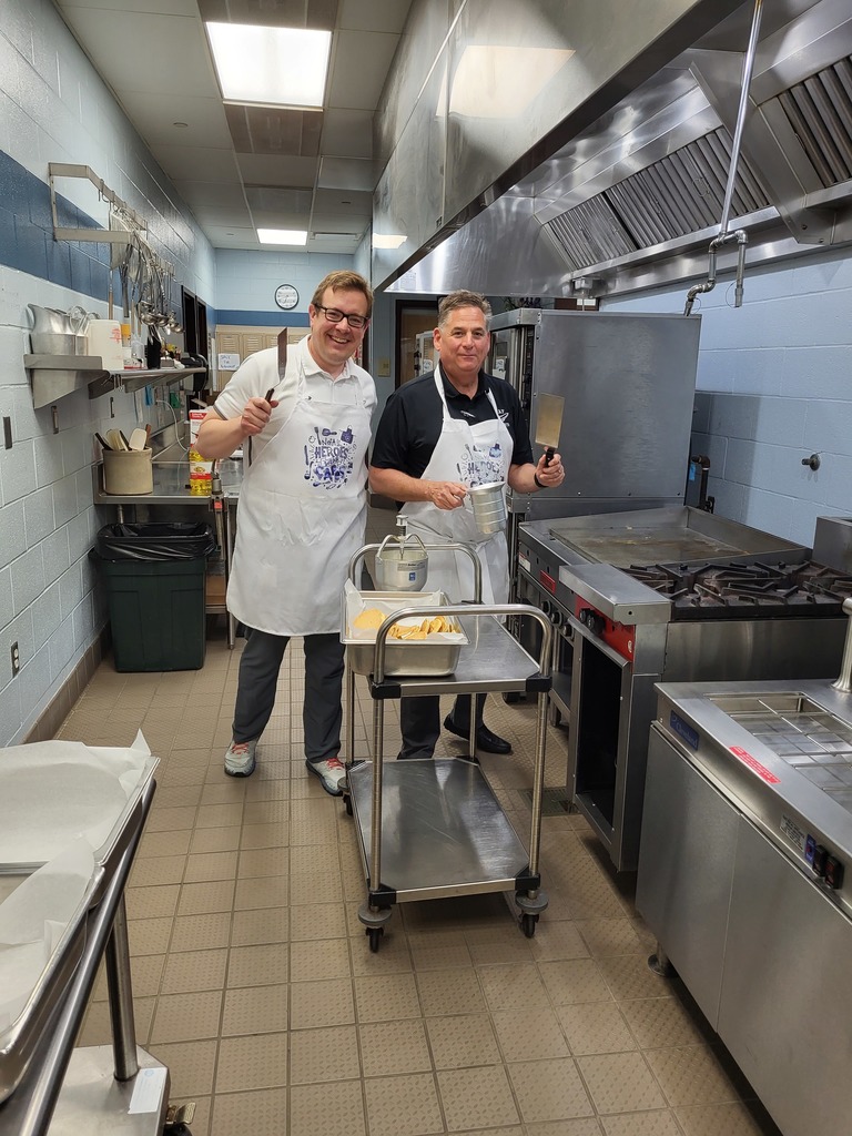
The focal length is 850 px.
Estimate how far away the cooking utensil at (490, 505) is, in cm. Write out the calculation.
Edges: (488, 483), (488, 536)
Physical span ≈ 18.1 cm
Span in pixels = 536 − 483 = 53 px
Depth = focal length × physical span / span in pixels = 850 × 18.1 / 53 = 290.3 cm
